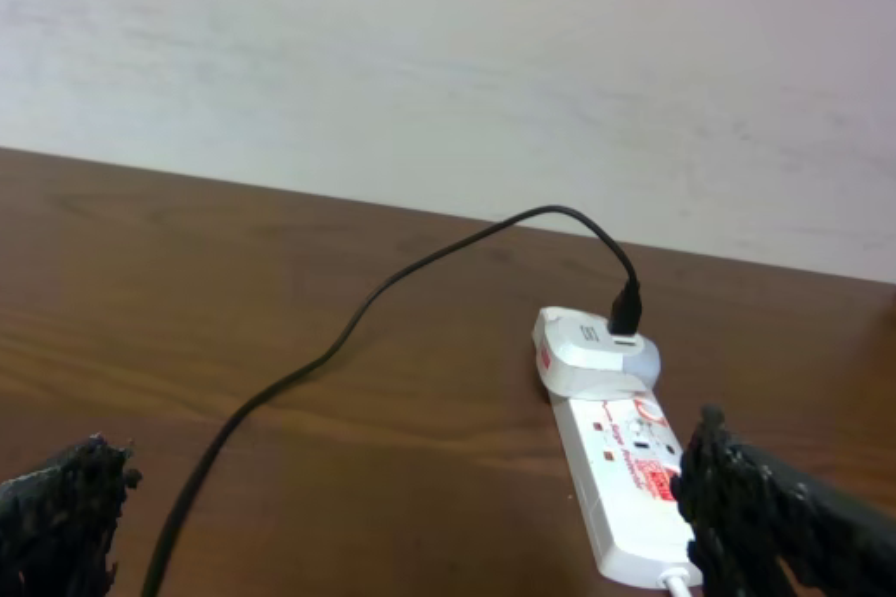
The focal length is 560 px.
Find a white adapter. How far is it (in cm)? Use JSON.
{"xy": [597, 365], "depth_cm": 32.9}
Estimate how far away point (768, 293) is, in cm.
52.7
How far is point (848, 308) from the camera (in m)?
0.515
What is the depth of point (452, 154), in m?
0.588
